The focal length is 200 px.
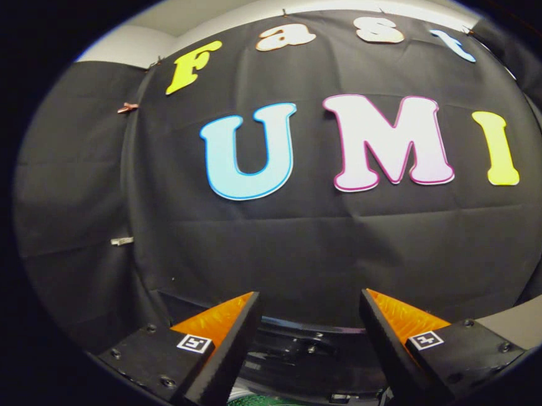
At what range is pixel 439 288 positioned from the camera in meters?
0.402

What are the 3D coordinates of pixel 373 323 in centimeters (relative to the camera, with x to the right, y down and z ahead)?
(6.0, 8.8, 9.4)

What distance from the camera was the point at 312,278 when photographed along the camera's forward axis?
542 mm

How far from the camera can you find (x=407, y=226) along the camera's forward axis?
1.472ft

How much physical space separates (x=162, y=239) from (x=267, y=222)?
474 millimetres

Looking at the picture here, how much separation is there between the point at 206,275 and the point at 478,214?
933 millimetres

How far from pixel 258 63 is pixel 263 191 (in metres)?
0.558

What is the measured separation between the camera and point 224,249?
0.636 m

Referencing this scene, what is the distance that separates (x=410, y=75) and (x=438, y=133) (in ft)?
0.848

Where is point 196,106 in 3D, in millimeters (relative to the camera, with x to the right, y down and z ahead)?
(-309, -423, 670)

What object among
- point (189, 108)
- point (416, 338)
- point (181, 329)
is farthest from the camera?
point (189, 108)

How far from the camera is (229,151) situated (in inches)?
24.25

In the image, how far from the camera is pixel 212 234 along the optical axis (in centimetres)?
64.8

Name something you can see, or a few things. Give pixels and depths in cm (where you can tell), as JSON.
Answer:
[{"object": "black cloth wall", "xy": [312, 239], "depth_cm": 54.0}, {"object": "washing machine", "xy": [306, 352]}]

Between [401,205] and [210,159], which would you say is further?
[210,159]

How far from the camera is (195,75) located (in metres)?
0.688

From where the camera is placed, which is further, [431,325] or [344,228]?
[344,228]

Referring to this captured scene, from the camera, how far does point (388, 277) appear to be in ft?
1.528
